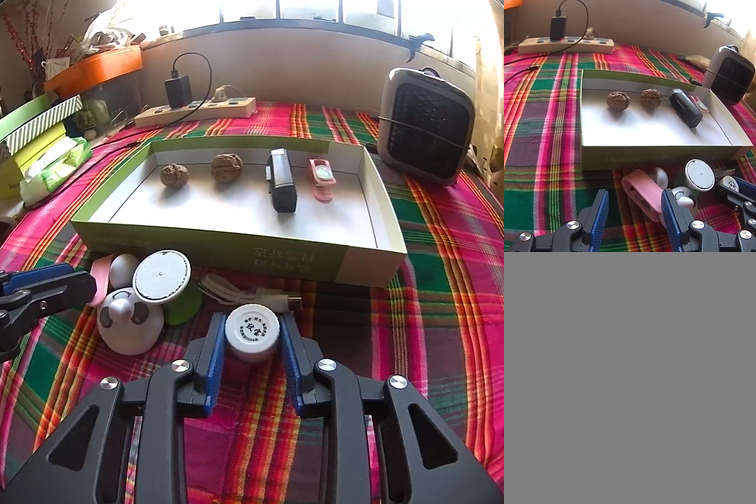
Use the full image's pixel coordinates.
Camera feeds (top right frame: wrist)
am i right that the small white round jar at (730,184) is further from camera than the pink strap at (645,194)
(yes/no)
Yes.
distance from camera to the green-sided white tray at (661,155)? [metres]
Around 0.153 meters.
How far from the camera would you say the point at (740,107) is? [metres]
Around 0.406 meters.
